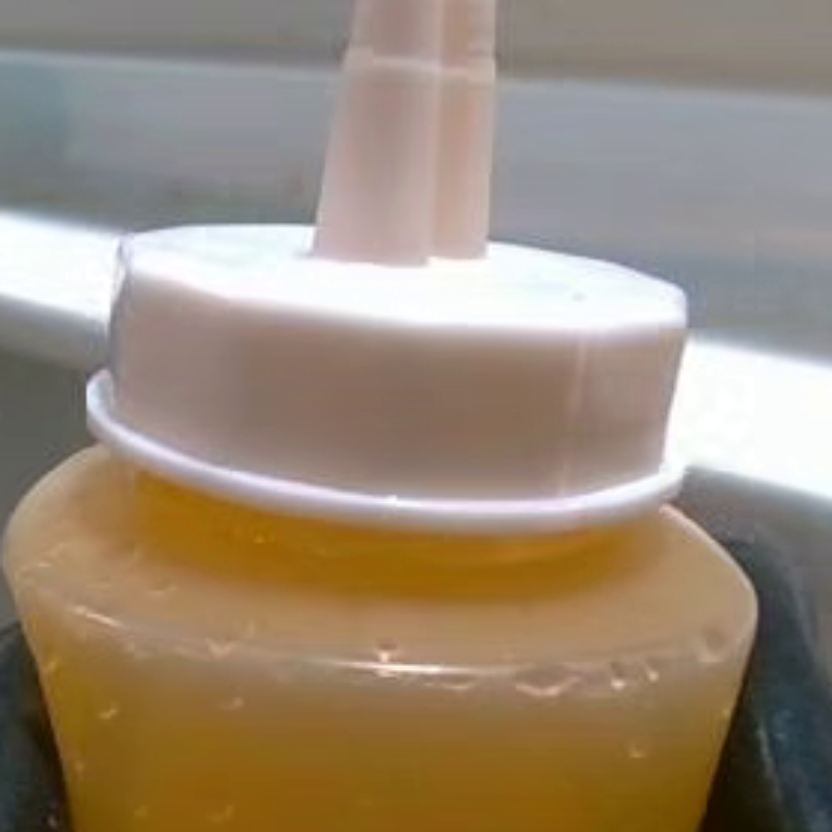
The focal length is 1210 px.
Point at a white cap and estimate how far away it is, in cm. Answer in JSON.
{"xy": [380, 368], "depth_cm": 5.8}
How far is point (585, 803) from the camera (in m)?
0.062
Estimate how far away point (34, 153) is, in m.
0.265
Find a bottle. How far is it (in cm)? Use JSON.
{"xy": [386, 645], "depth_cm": 5.9}
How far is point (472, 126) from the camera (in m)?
0.064
